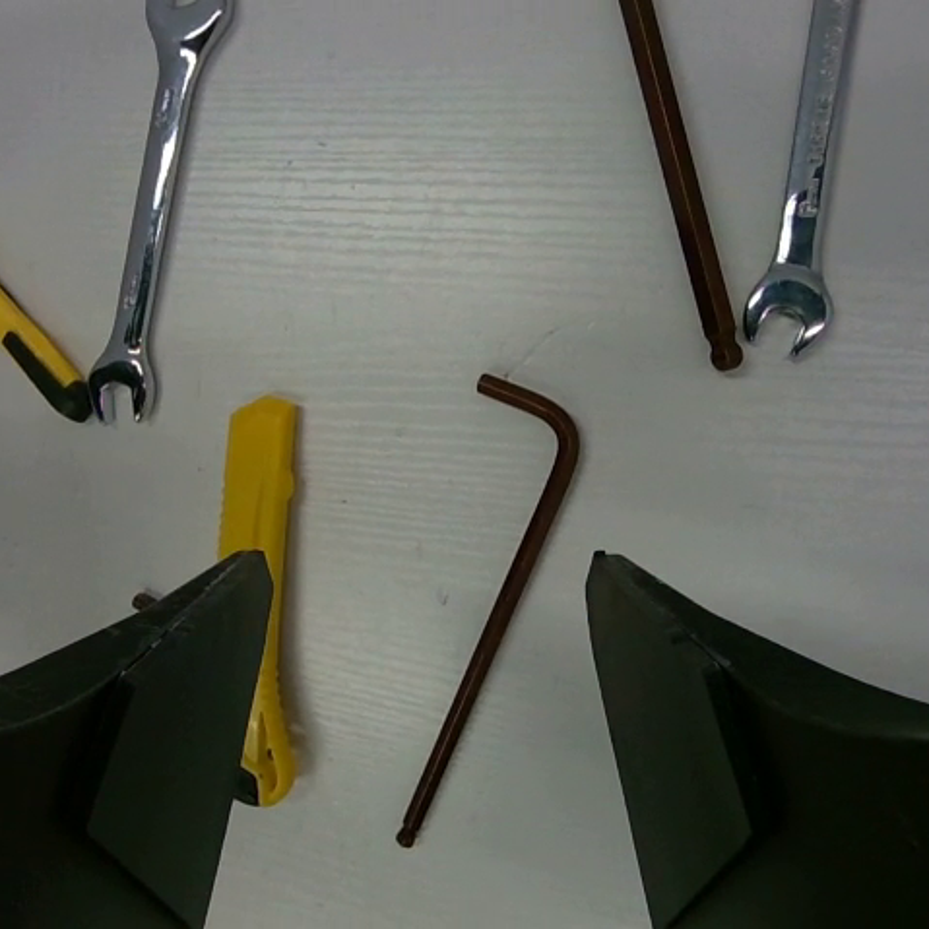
If the long dark hex key at (x=656, y=82) had been mistakenly moved to exactly where the silver wrench at (x=187, y=30) is, which way would it need to go back in the image, right or left?
Right
After giving the photo a quarter turn to the right, is the gripper above or below the long dark hex key at (x=656, y=82)?
Above
For the quickest grab of the silver wrench at (x=187, y=30), should the gripper parked at the left or right edge of the picture be used?
Left
